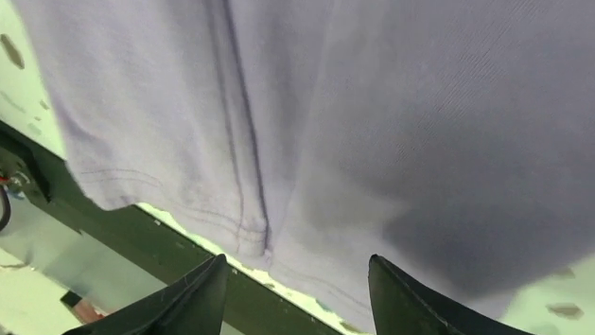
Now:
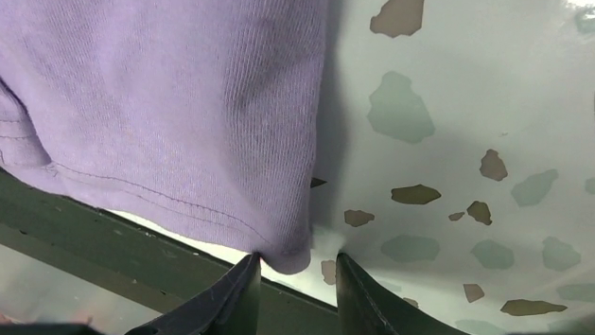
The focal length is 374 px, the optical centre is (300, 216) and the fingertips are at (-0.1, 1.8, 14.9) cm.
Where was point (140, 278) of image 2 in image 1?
out of view
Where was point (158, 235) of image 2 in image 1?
[320, 322]
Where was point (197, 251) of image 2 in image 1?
out of view
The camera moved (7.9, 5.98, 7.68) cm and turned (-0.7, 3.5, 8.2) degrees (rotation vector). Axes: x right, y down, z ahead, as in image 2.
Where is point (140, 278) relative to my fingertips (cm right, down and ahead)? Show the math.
In image 1: out of view, so can't triangulate
Depth by eye ≈ 23.2 cm
Right of the camera = (x - centre x) * depth / focal length = (140 - 300) * 23.2 / 374 = -9.9 cm
Down from the camera = (y - centre y) * depth / focal length = (278 - 216) * 23.2 / 374 = 3.8 cm
From the fingertips = (right, down, depth) - fingertips = (-9.9, 3.8, 23.2) - (-0.1, 1.8, 14.9) = (-9.8, 2.0, 8.3) cm
Is that point where the fingertips would close? no
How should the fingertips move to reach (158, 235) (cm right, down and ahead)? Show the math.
In image 1: (320, 322)
Lens distortion: small
Corrected for the turn = (320, 322) rotated by (0.7, -3.5, -8.2) degrees = (312, 315)
Shift in x = 312 - 158 = 154 px
Pixels from centre = 312 - 300 = 12 px
Depth = (focal length * move right - pixels from centre * move ahead) / shift = (374 * 7.9 - 12 * 7.68) / 154 = (2954.6 - 92.16) / 154 = 2862.44 / 154 = 18.6 cm
Right of the camera = (x - centre x) * depth / focal length = (158 - 300) * 18.6 / 374 = -7.1 cm
Down from the camera = (y - centre y) * depth / focal length = (235 - 216) * 18.6 / 374 = 0.9 cm
From the fingertips = (right, down, depth) - fingertips = (-7.1, 0.9, 18.6) - (-0.1, 1.8, 14.9) = (-7.0, -0.9, 3.7) cm
Is that point where the fingertips would close? no
